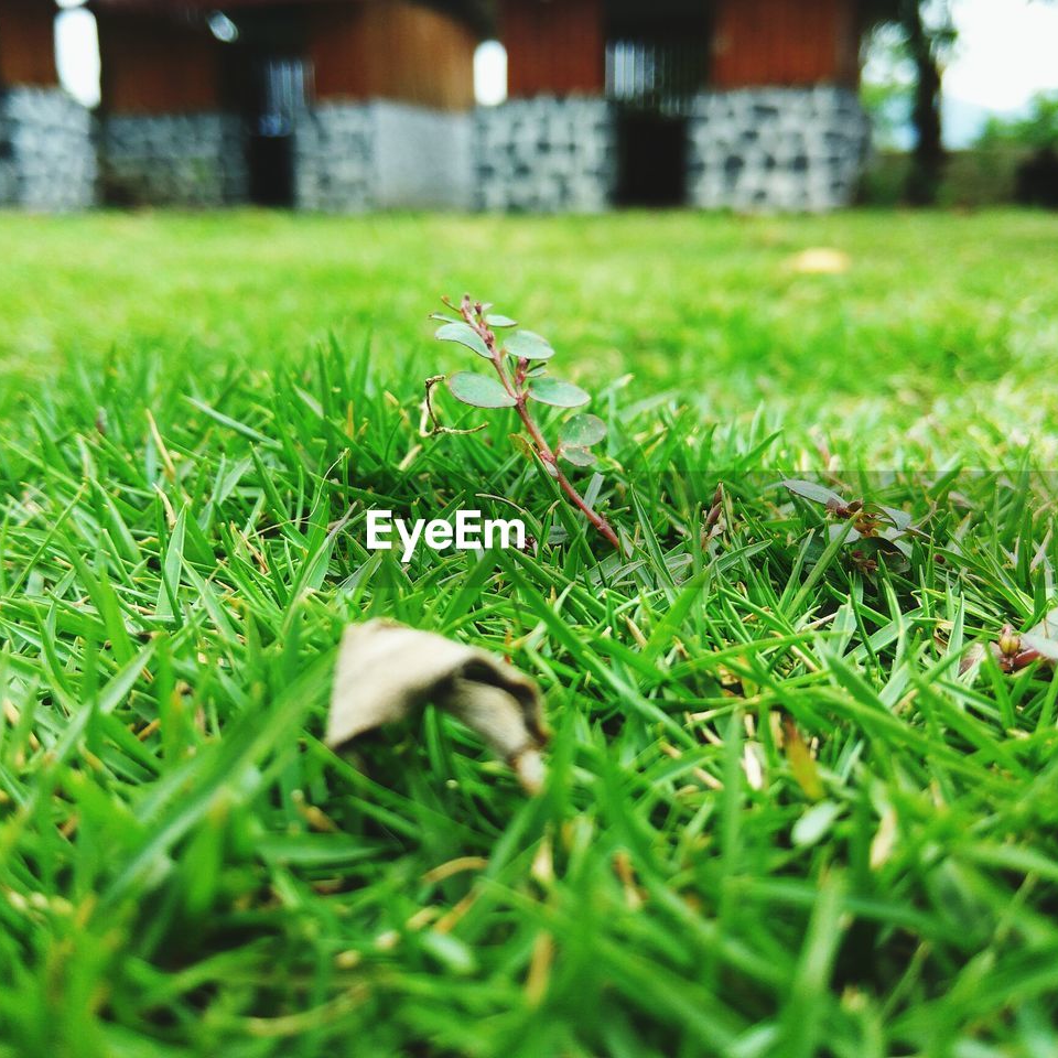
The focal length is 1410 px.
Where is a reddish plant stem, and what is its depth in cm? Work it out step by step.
Position in the image: (530, 423)
Edge pixels: (463, 300), (621, 553)
Span in the image = sqrt((621 - 463)^2 + (553 - 300)^2) = 298 px
Actual span: about 6.9 cm
Depth = focal length * actual span / span in the image = 1410 * 6.9 / 298 = 32.6 cm
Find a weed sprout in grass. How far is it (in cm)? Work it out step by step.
Position in the image: (519, 396)
Edge pixels: (443, 300), (621, 550)
Span in the image = sqrt((621 - 443)^2 + (550 - 300)^2) = 307 px
Actual span: about 7.1 cm
Depth = focal length * actual span / span in the image = 1410 * 7.1 / 307 = 32.6 cm
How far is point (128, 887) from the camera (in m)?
0.297
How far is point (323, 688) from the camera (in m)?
0.306
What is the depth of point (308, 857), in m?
0.300
